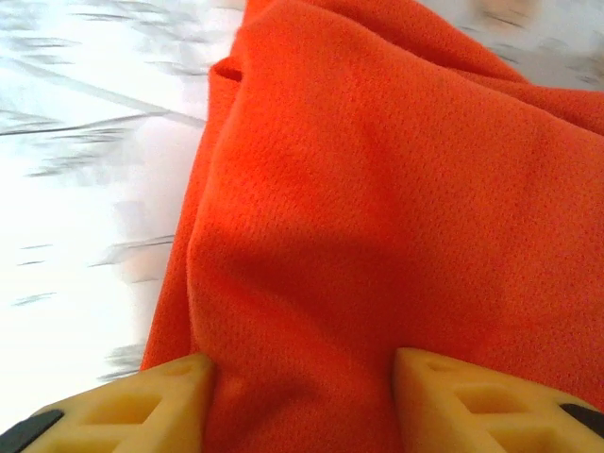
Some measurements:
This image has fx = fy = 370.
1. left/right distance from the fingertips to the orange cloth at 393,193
Right by 0.019 metres
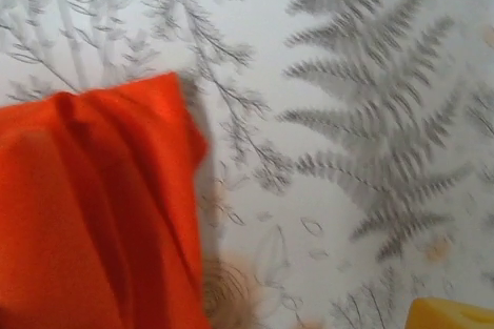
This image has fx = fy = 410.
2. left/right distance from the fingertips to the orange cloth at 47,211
Left by 0.035 metres
